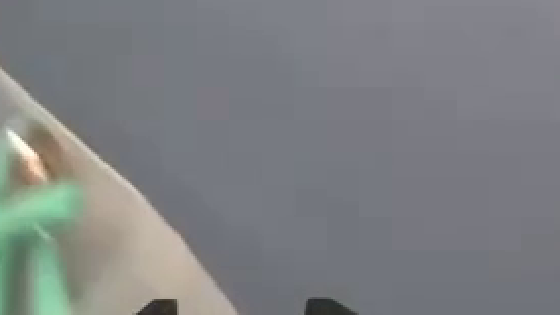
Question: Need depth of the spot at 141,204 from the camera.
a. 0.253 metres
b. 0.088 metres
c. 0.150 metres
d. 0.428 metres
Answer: a. 0.253 metres

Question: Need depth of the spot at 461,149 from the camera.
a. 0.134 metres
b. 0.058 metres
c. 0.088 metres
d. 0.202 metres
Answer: d. 0.202 metres

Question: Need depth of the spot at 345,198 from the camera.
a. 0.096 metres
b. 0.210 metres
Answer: b. 0.210 metres

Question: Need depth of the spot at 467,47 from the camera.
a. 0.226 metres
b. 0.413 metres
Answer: a. 0.226 metres

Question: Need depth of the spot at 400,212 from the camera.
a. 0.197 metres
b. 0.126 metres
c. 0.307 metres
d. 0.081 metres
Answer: a. 0.197 metres

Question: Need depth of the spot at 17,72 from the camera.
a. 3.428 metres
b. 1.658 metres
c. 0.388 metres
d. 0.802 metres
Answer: c. 0.388 metres

